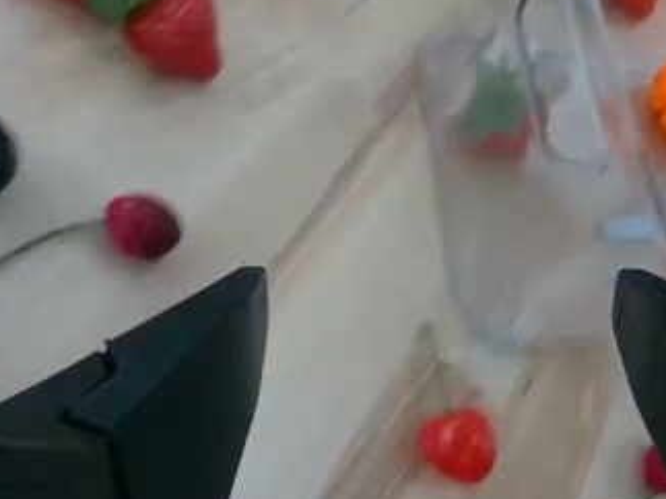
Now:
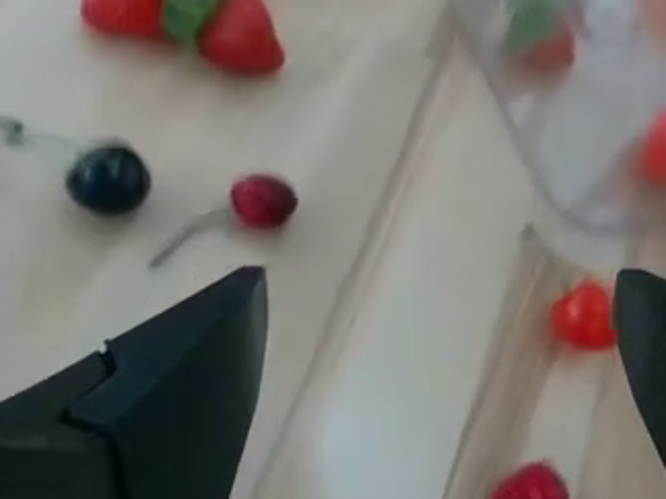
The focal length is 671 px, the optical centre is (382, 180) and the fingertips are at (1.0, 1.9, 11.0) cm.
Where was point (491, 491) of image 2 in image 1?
out of view
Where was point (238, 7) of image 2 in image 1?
[181, 0]
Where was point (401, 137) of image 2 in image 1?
[320, 191]
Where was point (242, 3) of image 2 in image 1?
out of view
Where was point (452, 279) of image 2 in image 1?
[329, 365]
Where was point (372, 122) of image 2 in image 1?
[294, 167]
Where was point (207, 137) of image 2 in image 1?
[102, 135]
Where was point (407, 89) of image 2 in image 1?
[343, 141]
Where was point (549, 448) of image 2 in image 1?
out of view
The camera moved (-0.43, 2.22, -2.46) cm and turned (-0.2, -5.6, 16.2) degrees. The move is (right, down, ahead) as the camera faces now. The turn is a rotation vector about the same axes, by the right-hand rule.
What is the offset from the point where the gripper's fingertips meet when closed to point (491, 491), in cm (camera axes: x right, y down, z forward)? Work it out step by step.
In image 1: out of view, so can't triangulate
Depth: about 20.7 cm
Right of the camera = (x - centre x) * depth / focal length = (491 - 382) * 20.7 / 671 = 3.4 cm
Down from the camera = (y - centre y) * depth / focal length = (491 - 180) * 20.7 / 671 = 9.6 cm
Offset = (right, down, depth) - fingertips = (3.4, 9.6, 20.7) - (1.0, 1.9, 11.0) = (2.4, 7.7, 9.7) cm
Between the fingers? no
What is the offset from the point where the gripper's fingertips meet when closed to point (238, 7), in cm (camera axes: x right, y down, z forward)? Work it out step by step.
In image 1: (181, 0)
Lens distortion: small
With the camera's turn undone = (181, 0) rotated by (0.2, 5.6, -16.2) degrees = (209, 55)
Shift in y = 55 - 7 = 48 px
Pixels from centre = 55 - 180 = -125 px
Depth = (focal length * move down - pixels from centre * move ahead) / shift = (671 * 2.22 - (-125) * (-2.46)) / 48 = (1489.62 - 307.5) / 48 = 1182.12 / 48 = 24.6 cm
Right of the camera = (x - centre x) * depth / focal length = (238 - 382) * 24.6 / 671 = -5.3 cm
Down from the camera = (y - centre y) * depth / focal length = (7 - 180) * 24.6 / 671 = -6.3 cm
Offset = (right, down, depth) - fingertips = (-5.3, -6.3, 24.6) - (1.0, 1.9, 11.0) = (-6.3, -8.2, 13.6) cm
Between the fingers? no
